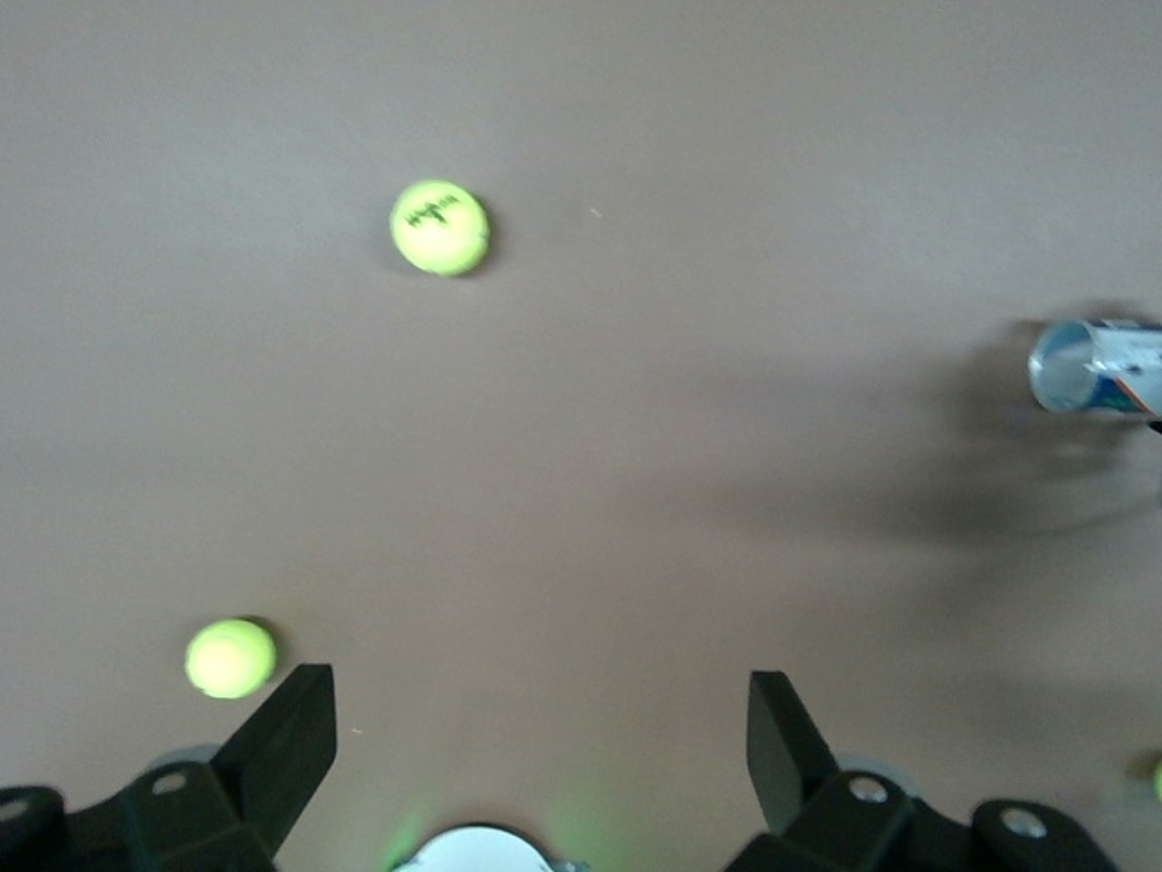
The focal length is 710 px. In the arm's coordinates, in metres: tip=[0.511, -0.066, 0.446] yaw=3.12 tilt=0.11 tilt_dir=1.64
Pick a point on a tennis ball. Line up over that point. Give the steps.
Tennis ball: at (438, 218)
Going straight down, the gripper lands at: (569, 414)
Error right in the image ≈ -0.091 m
Error up in the image ≈ 0.157 m
Image right, in the arm's axes = (cos(yaw), sin(yaw)) = (cos(3.12), sin(3.12)) = (-1.000, 0.022)
Image up, in the arm's axes = (-sin(yaw), cos(yaw)) = (-0.022, -1.000)
Move = error right × image right + error up × image up = -0.091 × (-1.000, 0.022) + 0.157 × (-0.022, -1.000) = (0.088, -0.159) m
Target = tip + move = (0.511, -0.066) + (0.088, -0.159) = (0.599, -0.225) m
Distance to move = √(0.088² + (-0.159)²) = 0.182 m
Already lined up (within 0.02 m)? 0.182 ≥ 0.02, so no
